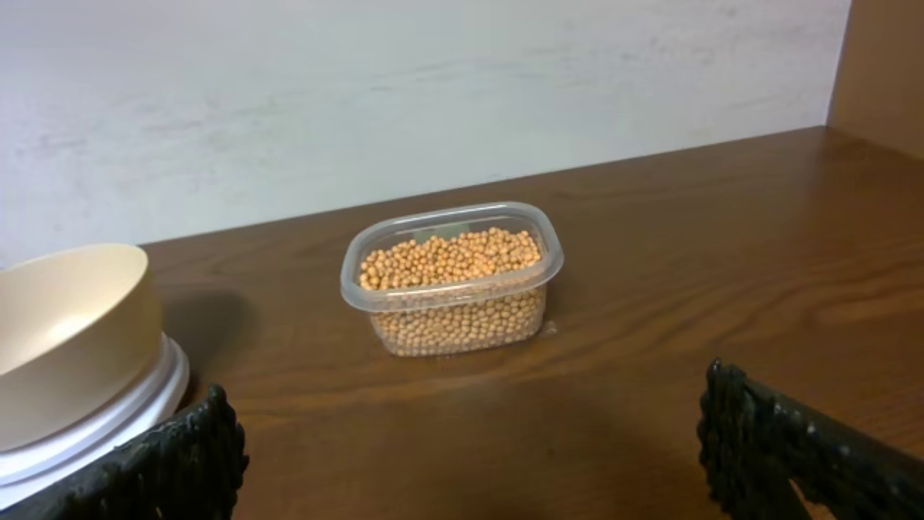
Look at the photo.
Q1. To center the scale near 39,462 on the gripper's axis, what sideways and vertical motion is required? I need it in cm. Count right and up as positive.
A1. (-25.2, -15.7)

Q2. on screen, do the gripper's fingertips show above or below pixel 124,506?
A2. above

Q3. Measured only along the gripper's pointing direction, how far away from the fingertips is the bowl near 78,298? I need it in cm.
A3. 25.0

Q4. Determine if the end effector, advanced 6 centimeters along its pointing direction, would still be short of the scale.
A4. yes

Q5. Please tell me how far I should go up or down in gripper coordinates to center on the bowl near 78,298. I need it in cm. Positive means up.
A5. -11.3

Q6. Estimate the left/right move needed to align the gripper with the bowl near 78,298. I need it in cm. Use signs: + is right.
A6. -30.5

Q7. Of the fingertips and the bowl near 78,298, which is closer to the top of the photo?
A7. the bowl near 78,298

